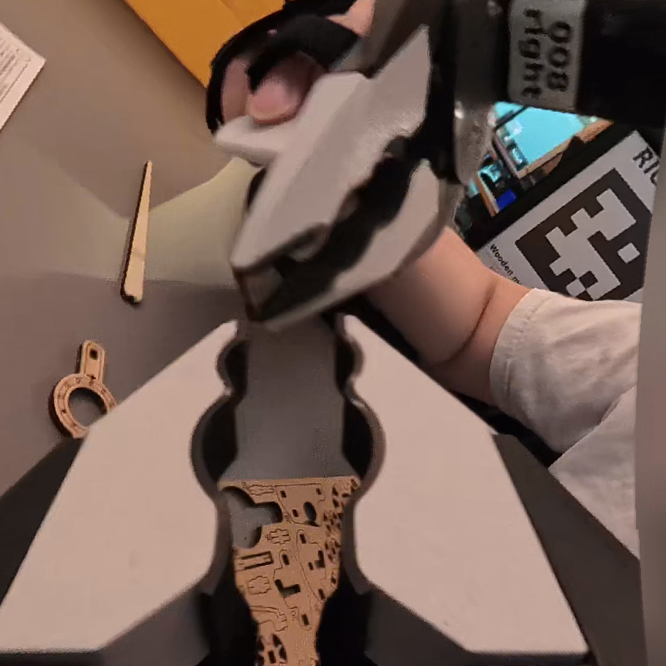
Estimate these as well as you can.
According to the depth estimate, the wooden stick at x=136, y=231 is 26.2 centimeters from the camera.
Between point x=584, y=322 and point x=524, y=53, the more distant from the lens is point x=584, y=322.
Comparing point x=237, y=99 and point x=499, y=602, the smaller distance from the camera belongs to point x=499, y=602.
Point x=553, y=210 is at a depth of 83.0 centimeters.
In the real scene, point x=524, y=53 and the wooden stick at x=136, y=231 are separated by 17.7 centimeters, point to point.
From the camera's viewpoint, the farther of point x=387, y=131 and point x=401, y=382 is point x=387, y=131.
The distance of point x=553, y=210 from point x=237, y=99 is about 69.0 centimeters.
